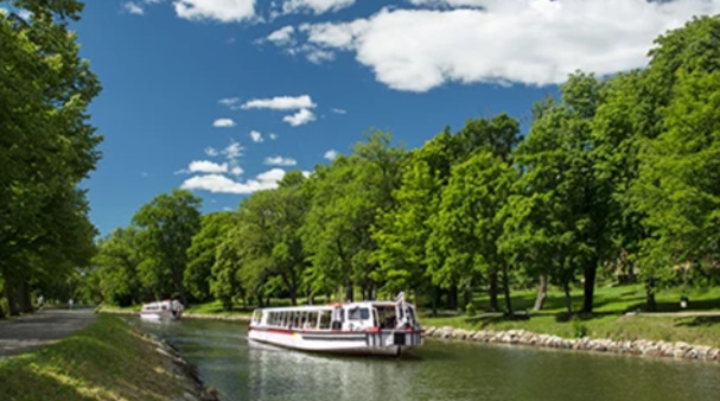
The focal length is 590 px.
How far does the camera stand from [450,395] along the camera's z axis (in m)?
23.0

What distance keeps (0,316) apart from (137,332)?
8.47m

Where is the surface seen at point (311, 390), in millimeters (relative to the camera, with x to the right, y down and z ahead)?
(-2016, 7894, 24516)

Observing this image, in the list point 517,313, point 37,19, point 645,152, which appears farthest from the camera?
point 517,313

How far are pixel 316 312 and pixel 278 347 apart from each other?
5.66 metres

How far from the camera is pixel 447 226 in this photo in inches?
1871

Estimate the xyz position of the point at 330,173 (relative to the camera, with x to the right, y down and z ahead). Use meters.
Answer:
(-3.50, -3.15, 69.81)

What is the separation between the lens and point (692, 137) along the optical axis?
33.7 meters

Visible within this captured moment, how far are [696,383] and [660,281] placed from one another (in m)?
12.7

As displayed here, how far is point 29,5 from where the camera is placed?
15336mm

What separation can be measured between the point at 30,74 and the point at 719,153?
107 ft

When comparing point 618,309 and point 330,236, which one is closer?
point 618,309

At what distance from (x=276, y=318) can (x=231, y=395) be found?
25.0 metres

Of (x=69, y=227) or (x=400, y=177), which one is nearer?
(x=69, y=227)

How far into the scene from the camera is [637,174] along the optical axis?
1559 inches

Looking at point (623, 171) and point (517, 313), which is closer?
point (623, 171)

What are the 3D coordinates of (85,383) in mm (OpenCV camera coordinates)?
(-6430, 4300, 13875)

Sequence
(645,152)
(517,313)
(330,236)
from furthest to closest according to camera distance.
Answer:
1. (330,236)
2. (517,313)
3. (645,152)

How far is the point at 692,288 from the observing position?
116 ft

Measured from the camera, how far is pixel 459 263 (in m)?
46.1

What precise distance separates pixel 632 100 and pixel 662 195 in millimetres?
10108

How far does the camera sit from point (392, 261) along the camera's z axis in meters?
54.1

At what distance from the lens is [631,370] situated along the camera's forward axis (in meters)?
27.6
